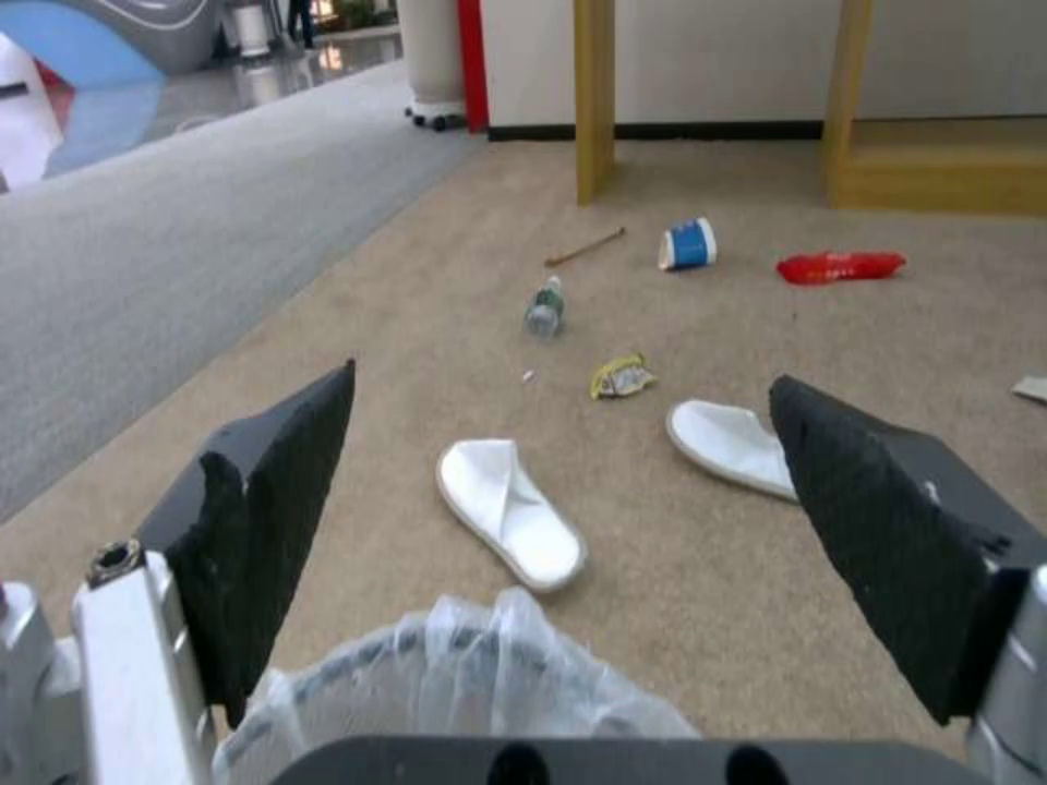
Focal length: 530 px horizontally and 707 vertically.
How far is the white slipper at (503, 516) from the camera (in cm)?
63.5
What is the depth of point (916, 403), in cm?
76.4
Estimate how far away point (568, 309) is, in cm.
107.7
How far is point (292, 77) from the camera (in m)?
4.610
